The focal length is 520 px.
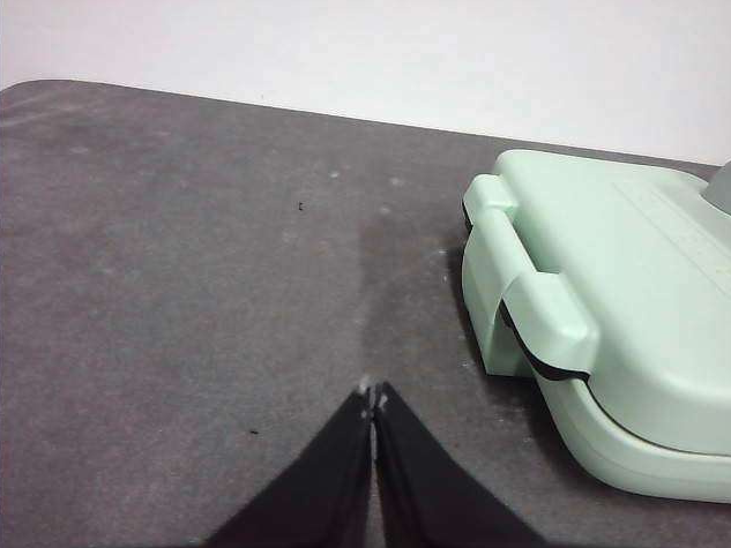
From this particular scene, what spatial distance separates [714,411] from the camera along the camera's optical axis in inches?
7.93

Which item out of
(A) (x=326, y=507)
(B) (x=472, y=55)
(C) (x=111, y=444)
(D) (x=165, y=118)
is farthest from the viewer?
(B) (x=472, y=55)

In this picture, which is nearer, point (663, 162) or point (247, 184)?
point (247, 184)

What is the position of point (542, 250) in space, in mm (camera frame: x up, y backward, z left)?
(13, -287, -97)

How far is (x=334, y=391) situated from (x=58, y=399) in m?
0.13

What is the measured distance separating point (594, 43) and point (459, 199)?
0.32 m

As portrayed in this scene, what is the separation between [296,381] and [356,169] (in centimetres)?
31.8

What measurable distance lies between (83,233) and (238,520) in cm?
36.1

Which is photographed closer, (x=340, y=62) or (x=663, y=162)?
(x=340, y=62)

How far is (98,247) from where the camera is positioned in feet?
1.20

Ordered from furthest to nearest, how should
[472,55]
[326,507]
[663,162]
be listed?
[663,162]
[472,55]
[326,507]

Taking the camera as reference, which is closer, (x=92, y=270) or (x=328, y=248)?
(x=92, y=270)

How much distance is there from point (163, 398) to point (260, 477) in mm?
67

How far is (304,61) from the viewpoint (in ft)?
2.17

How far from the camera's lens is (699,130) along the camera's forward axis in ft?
2.35

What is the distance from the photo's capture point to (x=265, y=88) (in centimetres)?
67.8

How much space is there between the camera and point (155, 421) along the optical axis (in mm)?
252

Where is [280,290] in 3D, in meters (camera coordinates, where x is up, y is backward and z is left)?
(-0.011, -0.353, 0.057)

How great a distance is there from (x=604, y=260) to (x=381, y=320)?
13.9cm

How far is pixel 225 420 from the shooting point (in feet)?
0.84

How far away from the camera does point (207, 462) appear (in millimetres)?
238

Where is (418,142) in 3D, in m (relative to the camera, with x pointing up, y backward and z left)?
(0.164, -0.653, -0.066)

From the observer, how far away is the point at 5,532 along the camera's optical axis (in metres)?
0.20
